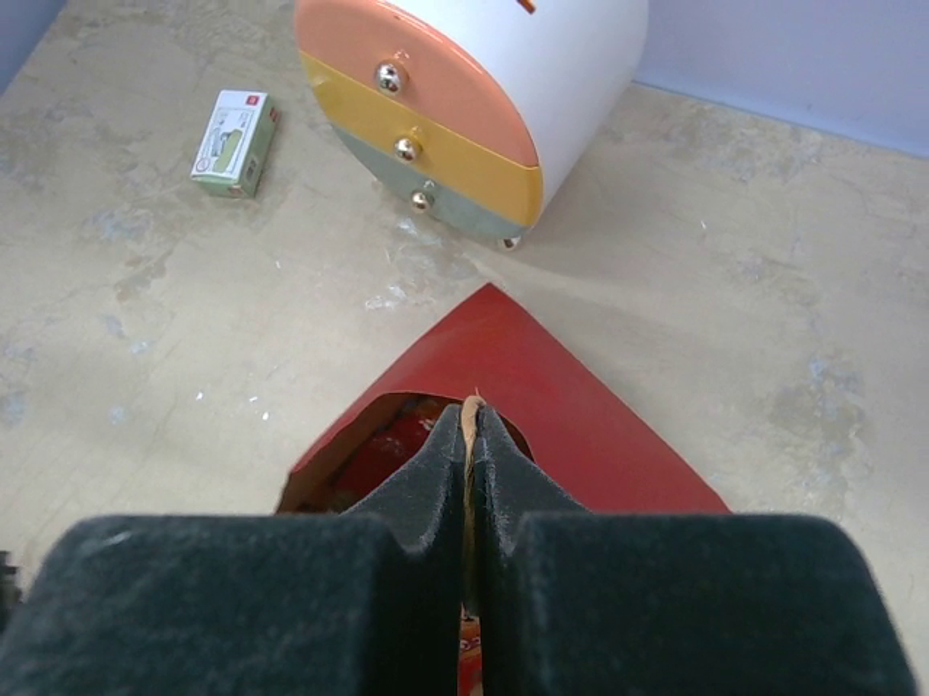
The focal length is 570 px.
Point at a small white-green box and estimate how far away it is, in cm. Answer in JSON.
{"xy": [243, 122], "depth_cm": 59.3}
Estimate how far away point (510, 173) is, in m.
0.41
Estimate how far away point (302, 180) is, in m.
0.61
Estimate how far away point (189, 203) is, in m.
0.61
